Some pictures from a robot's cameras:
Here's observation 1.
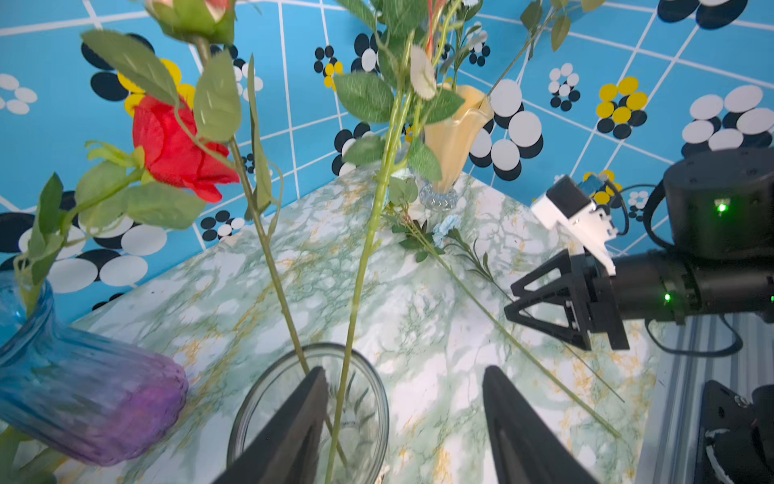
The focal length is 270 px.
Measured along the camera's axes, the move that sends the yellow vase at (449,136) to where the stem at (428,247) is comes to 1.2in left, 7.3in down and 1.9in forward.
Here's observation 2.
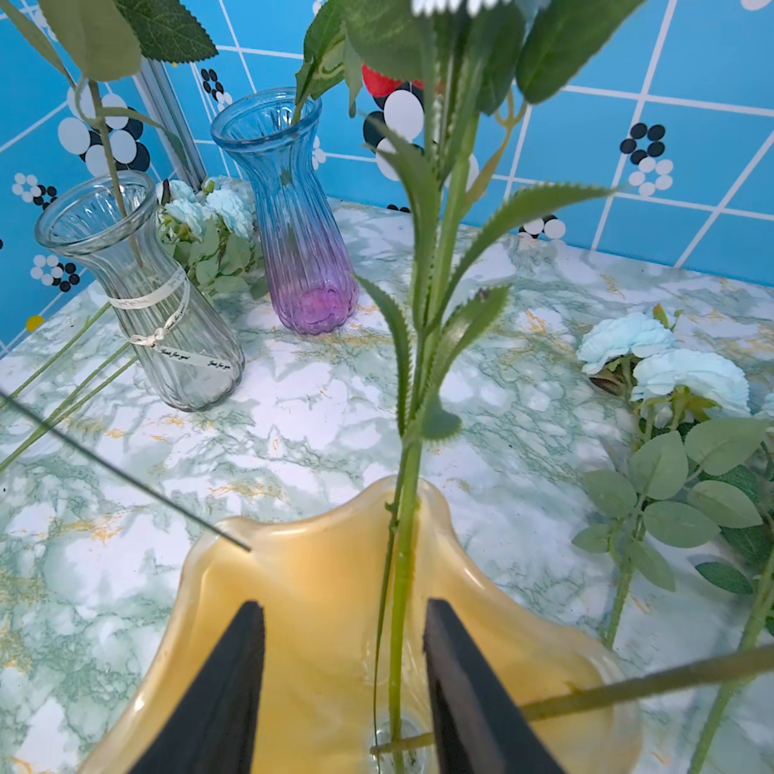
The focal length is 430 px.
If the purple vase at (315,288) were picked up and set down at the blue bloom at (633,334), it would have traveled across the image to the right.
